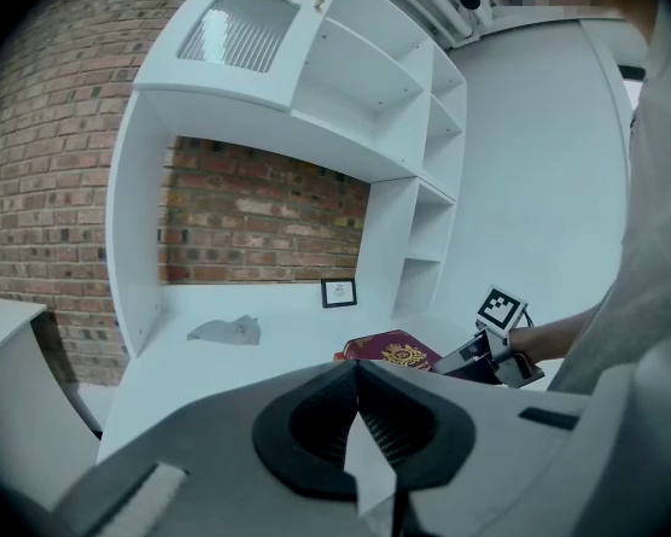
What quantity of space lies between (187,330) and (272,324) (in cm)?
23.1

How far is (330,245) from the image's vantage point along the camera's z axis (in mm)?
760

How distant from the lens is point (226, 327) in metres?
0.41

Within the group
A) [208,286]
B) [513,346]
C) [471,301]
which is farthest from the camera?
[471,301]

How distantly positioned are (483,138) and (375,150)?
93.0 cm

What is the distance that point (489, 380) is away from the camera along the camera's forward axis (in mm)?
211

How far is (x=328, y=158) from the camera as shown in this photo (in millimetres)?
506

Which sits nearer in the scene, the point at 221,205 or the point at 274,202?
the point at 221,205

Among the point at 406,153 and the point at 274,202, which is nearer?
the point at 406,153

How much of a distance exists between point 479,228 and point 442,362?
897mm

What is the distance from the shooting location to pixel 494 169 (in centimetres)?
70.4

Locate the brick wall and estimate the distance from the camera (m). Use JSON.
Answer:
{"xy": [243, 223], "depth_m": 0.580}

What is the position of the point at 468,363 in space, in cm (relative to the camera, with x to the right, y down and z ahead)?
(20.1, 14.8, 21.8)

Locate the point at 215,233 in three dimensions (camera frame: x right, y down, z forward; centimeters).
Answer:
(-39.0, -11.3, 54.3)

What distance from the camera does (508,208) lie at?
66.4 cm

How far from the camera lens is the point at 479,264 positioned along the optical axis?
80.8 cm

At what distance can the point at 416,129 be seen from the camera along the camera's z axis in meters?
0.47

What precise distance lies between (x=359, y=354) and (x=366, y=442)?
14.8 cm
